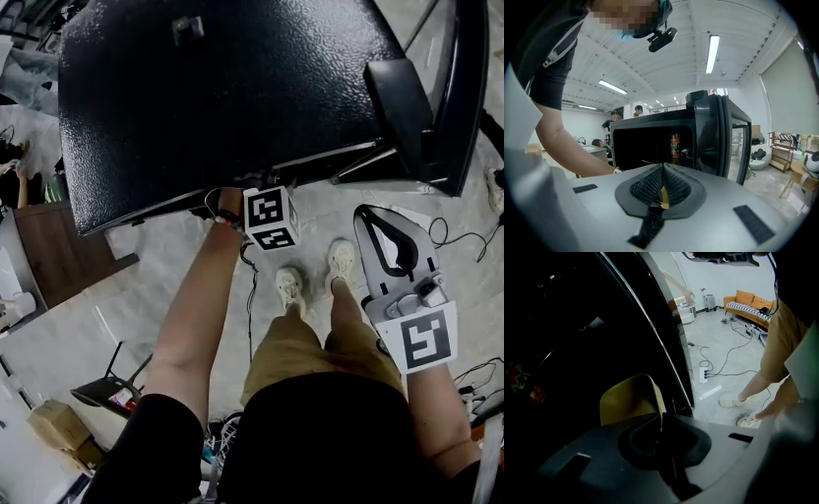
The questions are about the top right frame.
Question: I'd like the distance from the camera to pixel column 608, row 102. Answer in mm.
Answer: Estimated at 4310 millimetres.

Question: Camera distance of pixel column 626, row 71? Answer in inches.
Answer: 79 inches from the camera.

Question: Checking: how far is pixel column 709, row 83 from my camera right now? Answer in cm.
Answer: I'd say 277 centimetres.

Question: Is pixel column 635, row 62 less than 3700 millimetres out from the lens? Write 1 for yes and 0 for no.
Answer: 1

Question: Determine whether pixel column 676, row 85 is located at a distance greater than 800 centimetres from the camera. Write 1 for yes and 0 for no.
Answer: 0

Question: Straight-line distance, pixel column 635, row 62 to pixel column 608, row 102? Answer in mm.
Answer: approx 3768 millimetres

